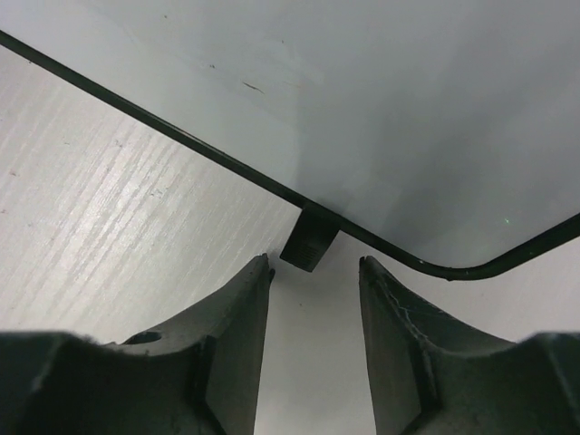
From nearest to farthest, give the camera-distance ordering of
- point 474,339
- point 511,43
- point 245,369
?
1. point 474,339
2. point 245,369
3. point 511,43

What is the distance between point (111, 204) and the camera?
0.15m

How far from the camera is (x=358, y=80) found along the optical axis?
15.1 centimetres

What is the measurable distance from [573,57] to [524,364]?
0.526ft

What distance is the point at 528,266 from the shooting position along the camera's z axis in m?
0.16

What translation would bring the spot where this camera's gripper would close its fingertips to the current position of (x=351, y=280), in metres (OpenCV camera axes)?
(0.016, 0.008, 0.007)

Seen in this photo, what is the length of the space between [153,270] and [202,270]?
0.060ft

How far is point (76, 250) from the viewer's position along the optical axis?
152mm

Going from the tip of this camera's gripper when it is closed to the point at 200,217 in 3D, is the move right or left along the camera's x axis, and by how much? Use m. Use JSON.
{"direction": "left", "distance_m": 0.043}

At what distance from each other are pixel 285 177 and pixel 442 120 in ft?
0.22

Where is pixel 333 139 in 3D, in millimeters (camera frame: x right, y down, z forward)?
(17, -31, 153)

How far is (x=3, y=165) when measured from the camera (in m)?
0.15

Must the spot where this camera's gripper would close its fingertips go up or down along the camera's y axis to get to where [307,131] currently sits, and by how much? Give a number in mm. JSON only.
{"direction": "up", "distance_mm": 51}

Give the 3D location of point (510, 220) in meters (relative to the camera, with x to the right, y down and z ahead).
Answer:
(0.093, 0.001, 0.158)

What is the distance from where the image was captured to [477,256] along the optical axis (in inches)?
6.25

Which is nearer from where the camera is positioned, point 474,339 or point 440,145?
point 474,339

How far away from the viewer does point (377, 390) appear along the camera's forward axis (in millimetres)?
103

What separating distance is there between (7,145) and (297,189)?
107 millimetres

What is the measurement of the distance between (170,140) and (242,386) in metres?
0.10

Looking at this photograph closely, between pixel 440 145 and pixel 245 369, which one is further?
pixel 440 145

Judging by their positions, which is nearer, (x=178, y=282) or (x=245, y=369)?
(x=245, y=369)

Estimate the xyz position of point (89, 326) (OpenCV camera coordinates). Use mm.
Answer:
(-75, 41, 153)

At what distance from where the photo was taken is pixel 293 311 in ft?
0.51

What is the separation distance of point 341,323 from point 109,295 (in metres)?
0.09

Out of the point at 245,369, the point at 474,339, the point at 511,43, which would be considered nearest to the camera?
the point at 474,339

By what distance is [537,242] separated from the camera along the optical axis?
160mm

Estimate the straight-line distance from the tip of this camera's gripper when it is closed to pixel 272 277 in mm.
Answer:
18
